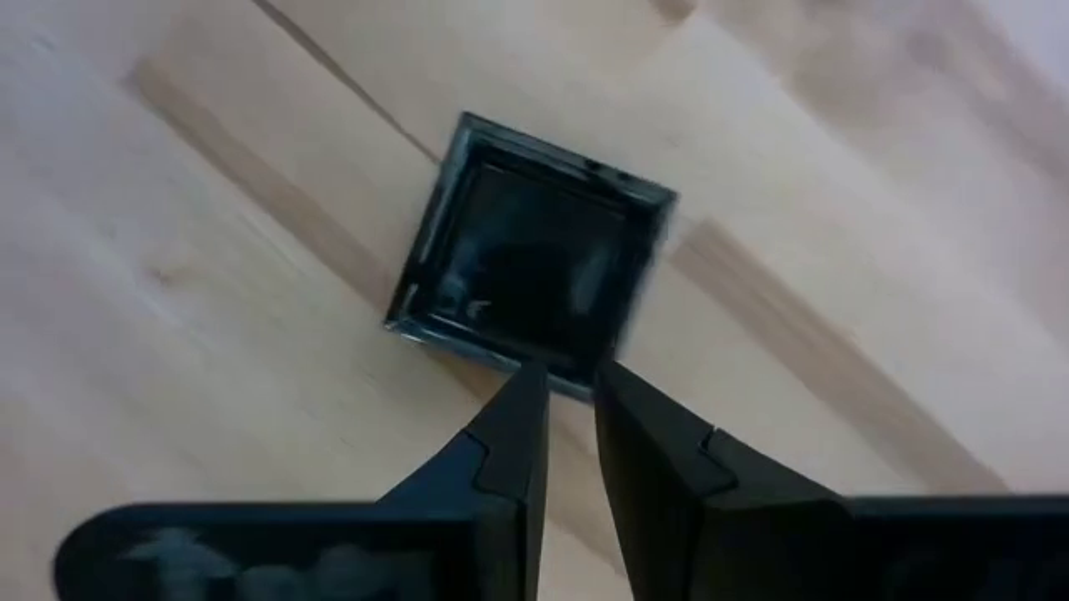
I'm curious how wide the square black mini plate is.
A: 62 mm
B: 38 mm
C: 100 mm
D: 162 mm
-> A: 62 mm
